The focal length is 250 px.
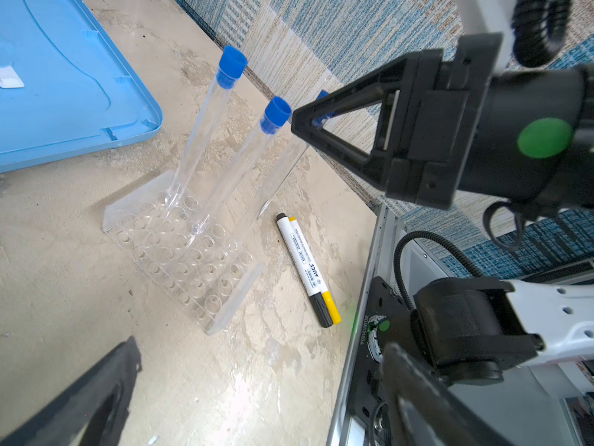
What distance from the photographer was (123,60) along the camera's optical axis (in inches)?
11.07

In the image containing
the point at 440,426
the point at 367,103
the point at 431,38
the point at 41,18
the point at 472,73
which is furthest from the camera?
the point at 431,38

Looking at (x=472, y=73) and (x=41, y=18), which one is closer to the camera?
(x=472, y=73)

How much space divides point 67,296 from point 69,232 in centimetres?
5.1

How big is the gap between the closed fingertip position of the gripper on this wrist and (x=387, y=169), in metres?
0.109

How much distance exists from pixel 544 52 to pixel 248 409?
0.284m

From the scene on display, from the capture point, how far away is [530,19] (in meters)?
0.121

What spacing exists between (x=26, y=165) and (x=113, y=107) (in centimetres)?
11.3

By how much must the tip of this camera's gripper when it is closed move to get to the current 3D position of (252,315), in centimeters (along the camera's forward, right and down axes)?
(16.7, -3.3, 4.2)

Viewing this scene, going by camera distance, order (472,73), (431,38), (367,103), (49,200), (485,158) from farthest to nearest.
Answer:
(431,38) → (49,200) → (367,103) → (485,158) → (472,73)

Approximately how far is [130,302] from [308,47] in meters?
0.502

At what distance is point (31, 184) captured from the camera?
17.8 centimetres

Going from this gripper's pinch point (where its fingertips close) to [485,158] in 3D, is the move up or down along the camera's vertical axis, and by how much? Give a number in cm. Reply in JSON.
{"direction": "up", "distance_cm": 7.6}

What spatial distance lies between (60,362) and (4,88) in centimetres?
23.6

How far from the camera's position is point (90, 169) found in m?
0.214

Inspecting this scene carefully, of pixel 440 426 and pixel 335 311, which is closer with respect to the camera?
pixel 440 426

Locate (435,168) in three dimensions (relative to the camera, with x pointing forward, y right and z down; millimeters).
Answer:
(120, 59, -23)

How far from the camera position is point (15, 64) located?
7.96 inches

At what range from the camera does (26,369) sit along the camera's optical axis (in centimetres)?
13.8

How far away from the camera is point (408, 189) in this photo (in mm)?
133

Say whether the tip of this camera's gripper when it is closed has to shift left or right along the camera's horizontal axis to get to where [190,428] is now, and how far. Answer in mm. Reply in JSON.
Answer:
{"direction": "left", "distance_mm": 67}

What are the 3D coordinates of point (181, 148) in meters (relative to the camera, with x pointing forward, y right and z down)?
(0.298, -0.149, -0.090)

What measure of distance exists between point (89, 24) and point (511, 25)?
425 millimetres

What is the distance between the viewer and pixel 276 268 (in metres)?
0.311

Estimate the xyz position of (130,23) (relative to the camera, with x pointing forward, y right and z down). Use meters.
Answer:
(0.341, -0.258, -0.288)

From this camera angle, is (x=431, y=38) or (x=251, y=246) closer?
(x=251, y=246)

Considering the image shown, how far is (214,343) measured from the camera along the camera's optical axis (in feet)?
0.732
